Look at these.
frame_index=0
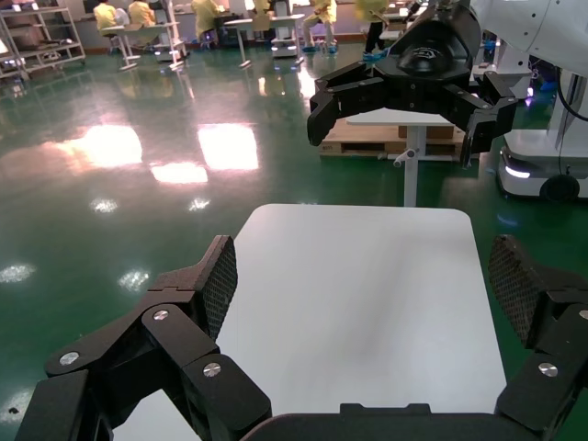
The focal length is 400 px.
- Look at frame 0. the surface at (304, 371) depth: 2.0 feet
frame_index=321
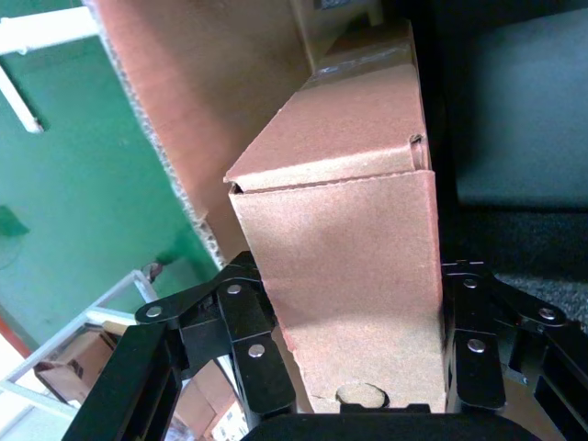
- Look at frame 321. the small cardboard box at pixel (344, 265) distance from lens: 0.4 feet
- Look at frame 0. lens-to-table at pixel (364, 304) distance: 2.4 feet
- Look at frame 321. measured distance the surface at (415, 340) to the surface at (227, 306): 0.2 feet
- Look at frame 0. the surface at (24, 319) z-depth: 5.8 feet
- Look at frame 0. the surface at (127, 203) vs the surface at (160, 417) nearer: The surface at (160, 417)
